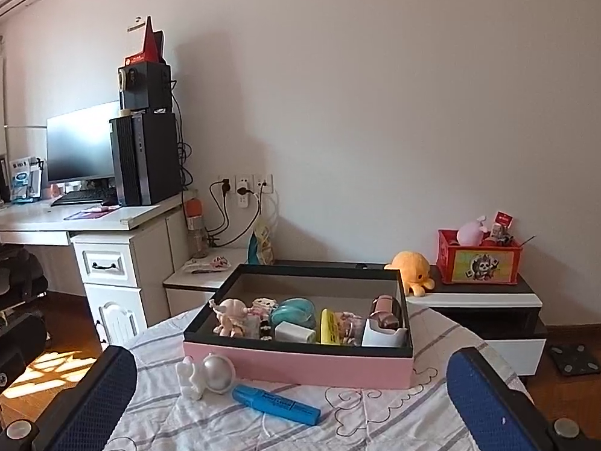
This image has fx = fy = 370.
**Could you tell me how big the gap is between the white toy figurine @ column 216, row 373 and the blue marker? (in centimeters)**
1.4 cm

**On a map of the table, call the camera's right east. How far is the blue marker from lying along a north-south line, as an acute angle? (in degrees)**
68 degrees

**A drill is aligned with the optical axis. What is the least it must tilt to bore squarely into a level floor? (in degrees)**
74 degrees

